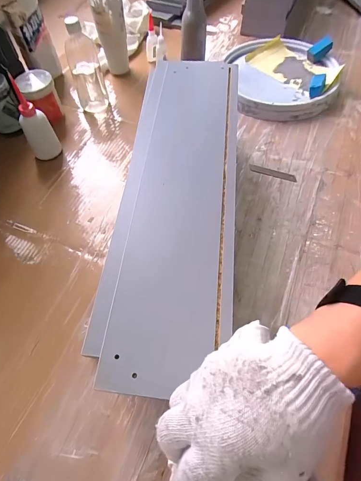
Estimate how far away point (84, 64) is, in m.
0.631
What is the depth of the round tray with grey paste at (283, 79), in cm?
72.0
